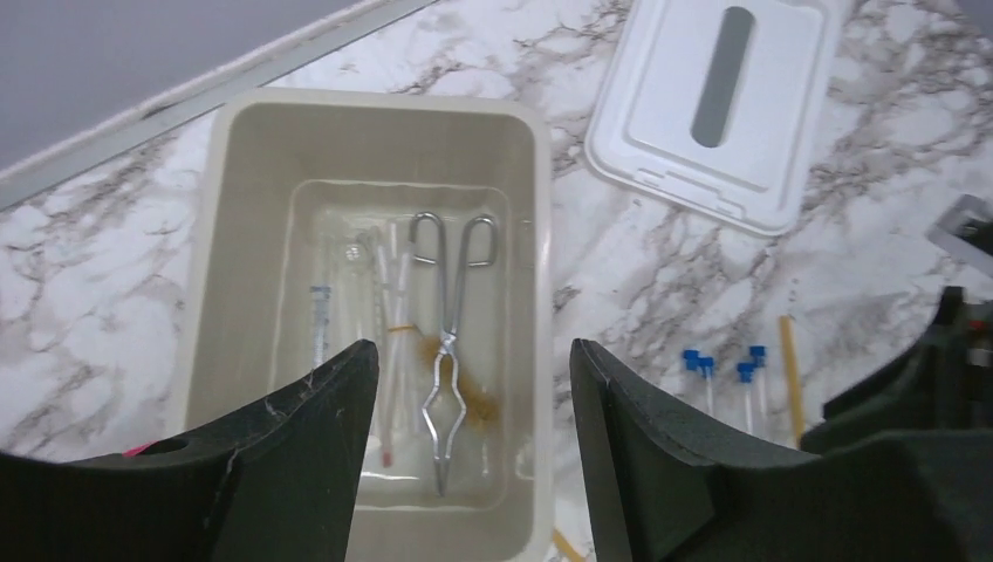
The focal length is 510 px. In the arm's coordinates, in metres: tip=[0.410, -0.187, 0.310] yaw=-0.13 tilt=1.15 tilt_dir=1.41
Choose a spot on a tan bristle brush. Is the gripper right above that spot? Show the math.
Tan bristle brush: pixel (480, 403)
Spot straight below the gripper: (466, 401)
Gap right in the picture ≈ 0.012 m
Gap up in the picture ≈ -0.001 m
Picture right, in the arm's axes = (cos(yaw), sin(yaw)) = (cos(-0.13), sin(-0.13)) = (0.992, -0.130)
Picture up, in the arm's axes = (-sin(yaw), cos(yaw)) = (0.130, 0.992)
Move = gap right × picture right + gap up × picture up = 0.012 × (0.992, -0.130) + (-0.001) × (0.130, 0.992) = (0.012, -0.003) m
Goal = tip + move = (0.410, -0.187) + (0.012, -0.003) = (0.422, -0.190) m
Length of the move = √(0.012² + (-0.003)²) = 0.012 m
Lined up (within 0.02 m)? 0.012 < 0.02, so yes
